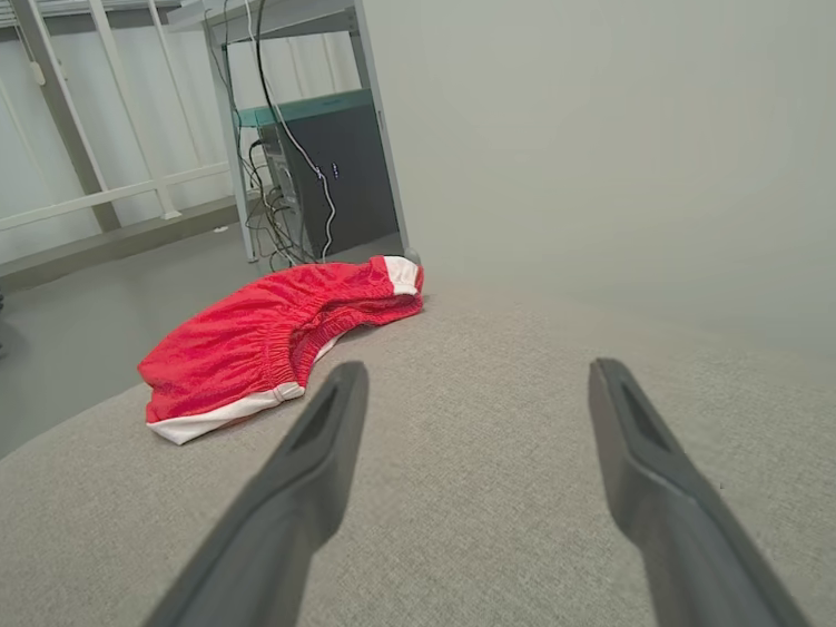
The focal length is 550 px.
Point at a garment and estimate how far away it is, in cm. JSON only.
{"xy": [226, 369], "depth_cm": 39.1}
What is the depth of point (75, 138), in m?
2.231
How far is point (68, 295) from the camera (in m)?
2.071
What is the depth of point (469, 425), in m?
0.333
